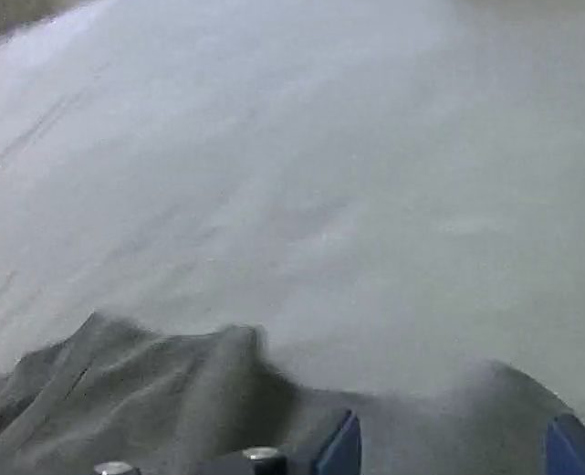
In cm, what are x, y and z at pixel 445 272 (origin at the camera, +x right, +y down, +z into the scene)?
(7.1, 1.6, 30.8)

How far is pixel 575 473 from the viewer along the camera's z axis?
0.322 ft

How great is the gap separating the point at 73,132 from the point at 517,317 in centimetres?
52.9

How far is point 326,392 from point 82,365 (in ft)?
0.464

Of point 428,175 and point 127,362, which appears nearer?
point 127,362

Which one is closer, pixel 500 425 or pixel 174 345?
pixel 500 425

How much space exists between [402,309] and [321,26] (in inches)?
17.72

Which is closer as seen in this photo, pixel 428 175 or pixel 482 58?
pixel 428 175

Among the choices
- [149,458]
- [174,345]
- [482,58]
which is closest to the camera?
[149,458]

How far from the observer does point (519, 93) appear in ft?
1.403

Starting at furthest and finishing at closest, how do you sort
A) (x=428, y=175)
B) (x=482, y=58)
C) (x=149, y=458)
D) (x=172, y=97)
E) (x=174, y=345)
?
(x=172, y=97), (x=482, y=58), (x=428, y=175), (x=174, y=345), (x=149, y=458)

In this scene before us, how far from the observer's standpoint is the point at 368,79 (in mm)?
522

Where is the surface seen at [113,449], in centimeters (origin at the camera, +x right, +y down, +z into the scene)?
(-8.3, 9.2, 28.5)

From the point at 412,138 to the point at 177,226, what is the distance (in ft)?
0.526

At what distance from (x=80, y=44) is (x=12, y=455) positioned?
84.5cm

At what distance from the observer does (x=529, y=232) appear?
31.0 centimetres

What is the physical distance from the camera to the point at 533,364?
0.247 m

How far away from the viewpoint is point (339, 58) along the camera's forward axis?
0.579 m

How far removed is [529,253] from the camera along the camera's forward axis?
29.8cm

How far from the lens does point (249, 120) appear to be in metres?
0.530

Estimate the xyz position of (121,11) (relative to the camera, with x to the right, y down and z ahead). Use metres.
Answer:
(-0.316, -0.394, 1.129)

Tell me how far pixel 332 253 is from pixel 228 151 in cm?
17.6

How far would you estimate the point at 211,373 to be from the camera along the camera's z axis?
273mm
